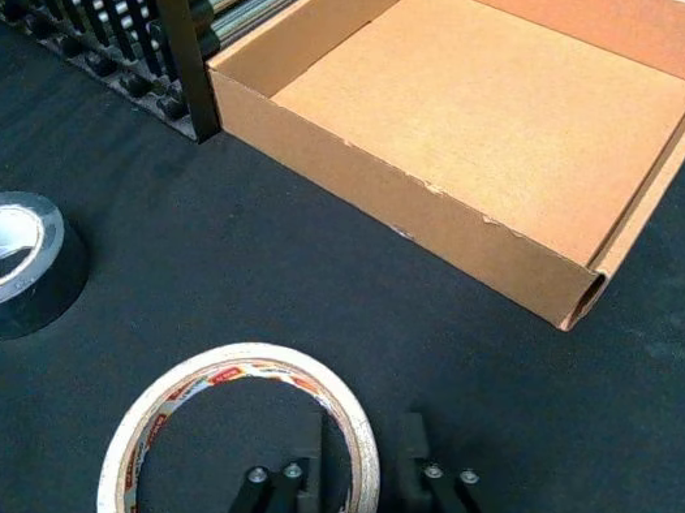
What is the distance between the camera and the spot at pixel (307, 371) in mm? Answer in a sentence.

From the lens, the spot at pixel (307, 371) is about 190 millimeters away.

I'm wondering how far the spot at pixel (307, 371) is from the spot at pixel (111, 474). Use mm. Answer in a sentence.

distance from the spot at pixel (111, 474) to the spot at pixel (307, 371) is roughly 74 millimeters

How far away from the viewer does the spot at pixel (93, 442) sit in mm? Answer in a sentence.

The scene depth at the spot at pixel (93, 442) is 181 millimeters.

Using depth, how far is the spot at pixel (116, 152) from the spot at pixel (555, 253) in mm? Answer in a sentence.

Going straight from the spot at pixel (116, 152) to the spot at pixel (555, 253) covers 219 millimeters.

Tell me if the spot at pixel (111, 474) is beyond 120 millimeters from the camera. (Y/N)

Y.

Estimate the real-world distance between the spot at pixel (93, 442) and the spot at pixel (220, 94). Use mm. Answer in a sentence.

The estimated distance from the spot at pixel (220, 94) to the spot at pixel (93, 442) is 168 millimeters.

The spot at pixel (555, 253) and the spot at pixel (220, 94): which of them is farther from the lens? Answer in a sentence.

From the camera's viewpoint, the farther of the spot at pixel (555, 253) and the spot at pixel (220, 94) is the spot at pixel (220, 94).

